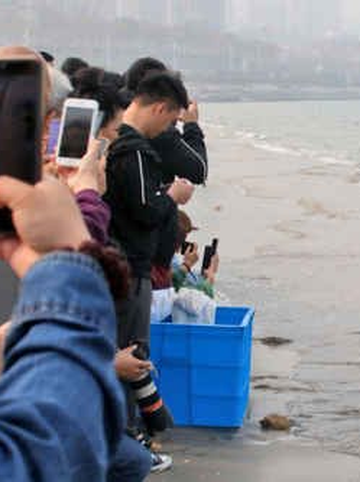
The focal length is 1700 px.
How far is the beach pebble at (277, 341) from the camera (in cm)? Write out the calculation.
Endpoints: (258, 341), (292, 341)
Actual size ≈ 25.9 cm
Apparent size = 292 - 258 = 34 px
Distance from the camera = focal length * actual size / apparent size = 1700 * 25.9 / 34 = 1295.0 cm
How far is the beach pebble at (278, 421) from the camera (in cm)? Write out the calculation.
Endpoints: (259, 422), (292, 422)
Actual size ≈ 17.6 cm
Apparent size = 292 - 259 = 33 px
Distance from the camera = focal length * actual size / apparent size = 1700 * 17.6 / 33 = 906.7 cm
